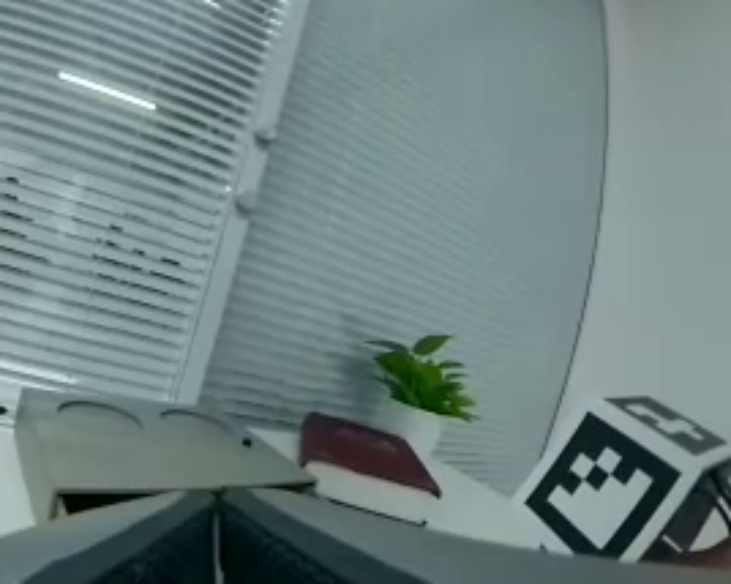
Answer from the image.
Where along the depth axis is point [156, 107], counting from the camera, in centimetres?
47.6 cm

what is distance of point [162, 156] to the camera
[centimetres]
48.7 cm

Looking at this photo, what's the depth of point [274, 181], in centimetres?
60.1 cm

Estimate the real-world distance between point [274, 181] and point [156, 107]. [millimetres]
203 mm

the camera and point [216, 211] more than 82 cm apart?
No

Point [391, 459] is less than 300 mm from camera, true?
No

